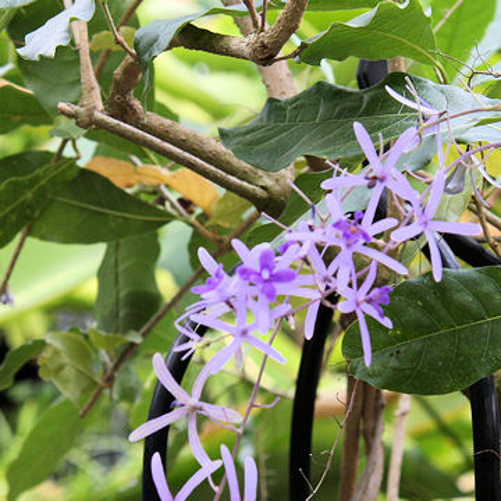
Prompt: If I'm looking through this camera, how far away is the background leaf seen at (458, 329)? Report lengths in cm.
Response: 43.1

Prompt: Find the depth of the purple flower seen at (185, 411). Report lengths in cm.
Response: 37.7

Prompt: The purple petal seen at (157, 423) and the large glossy leaf seen at (337, 116): which is further from the camera?
Response: large glossy leaf

Prompt: Depth to the point at (209, 42), please. Report lengths in cm.
Response: 45.2

Prompt: please estimate depth for the point at (461, 24)
Report lengths in cm.
Response: 67.6

Prompt: Camera-to-point at (319, 0) range? Report lengths in cm.
Response: 49.9

Prompt: Measure how far the purple flower seen at (185, 411) and the large glossy leaf seen at (337, 116) are from each other. Report lengths in cm.
Response: 14.2

